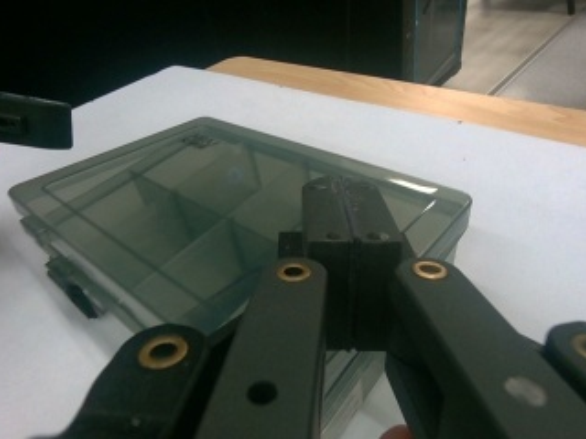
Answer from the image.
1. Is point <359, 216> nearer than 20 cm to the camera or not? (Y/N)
Y
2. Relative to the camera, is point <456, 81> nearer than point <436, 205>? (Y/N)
N
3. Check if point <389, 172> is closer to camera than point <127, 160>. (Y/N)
Y
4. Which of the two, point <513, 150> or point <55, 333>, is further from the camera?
Point <513, 150>
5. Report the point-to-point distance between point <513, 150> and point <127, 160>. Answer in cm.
26.6 cm
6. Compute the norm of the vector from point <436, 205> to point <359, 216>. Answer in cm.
10.4 cm
